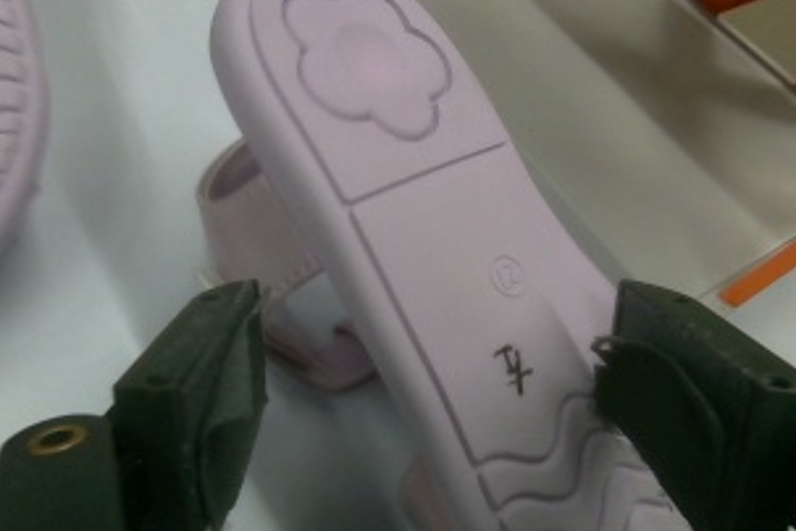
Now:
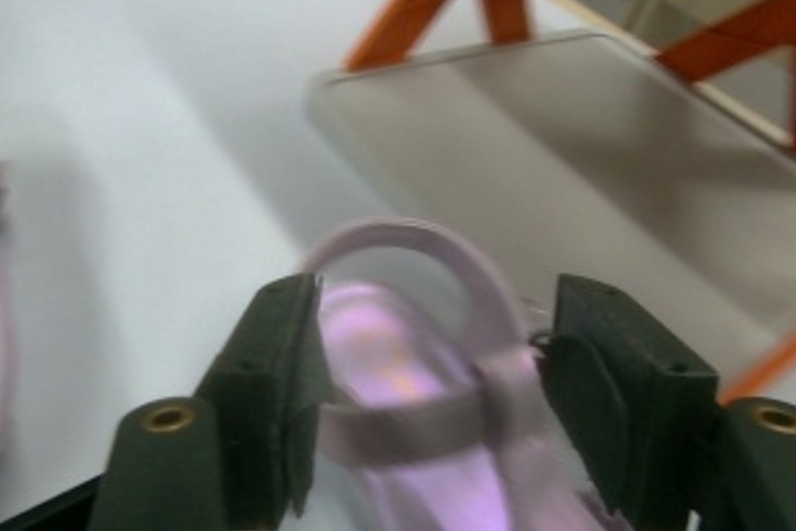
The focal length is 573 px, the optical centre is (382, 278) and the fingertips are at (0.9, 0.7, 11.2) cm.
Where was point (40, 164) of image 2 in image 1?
out of view
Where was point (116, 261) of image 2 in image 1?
[135, 71]
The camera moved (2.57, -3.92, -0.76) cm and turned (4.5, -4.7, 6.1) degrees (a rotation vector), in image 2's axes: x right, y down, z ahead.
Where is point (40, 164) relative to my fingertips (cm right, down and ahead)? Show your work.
Match in image 1: out of view, so can't triangulate
Estimated depth ≈ 23.6 cm
Right of the camera = (x - centre x) * depth / focal length = (40 - 382) * 23.6 / 573 = -14.1 cm
Down from the camera = (y - centre y) * depth / focal length = (164 - 278) * 23.6 / 573 = -4.7 cm
Offset = (right, down, depth) - fingertips = (-14.1, -4.7, 23.6) - (0.9, 0.7, 11.2) = (-15.0, -5.4, 12.4) cm
Is that point where the fingertips would close? no
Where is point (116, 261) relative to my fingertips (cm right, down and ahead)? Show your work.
Match in image 1: (135, 71)
Lens distortion: small
Corrected for the turn = (135, 71) rotated by (-4.5, 4.7, -6.1) degrees = (177, 149)
Parallax in y = 149 - 261 = -112 px
Pixels from centre = 149 - 278 = -129 px
Depth = (focal length * move down - pixels from centre * move ahead) / parallax = (573 * (-3.92) - (-129) * (-0.76)) / (-112) = (-2246.16 - 98.04) / (-112) = -2344.2 / (-112) = 20.9 cm
Right of the camera = (x - centre x) * depth / focal length = (116 - 382) * 20.9 / 573 = -9.7 cm
Down from the camera = (y - centre y) * depth / focal length = (261 - 278) * 20.9 / 573 = -0.6 cm
Offset = (right, down, depth) - fingertips = (-9.7, -0.6, 20.9) - (0.9, 0.7, 11.2) = (-10.6, -1.3, 9.7) cm
Is that point where the fingertips would close? no
